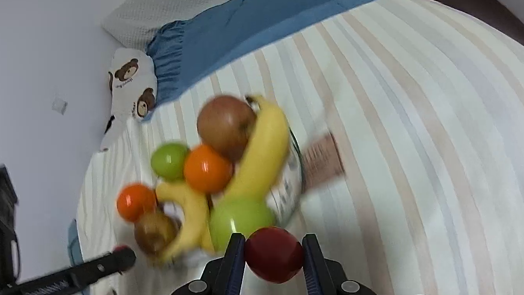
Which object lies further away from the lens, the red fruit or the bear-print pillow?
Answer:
The bear-print pillow.
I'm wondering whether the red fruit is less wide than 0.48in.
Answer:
Nope.
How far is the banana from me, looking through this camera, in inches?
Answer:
~8.5in.
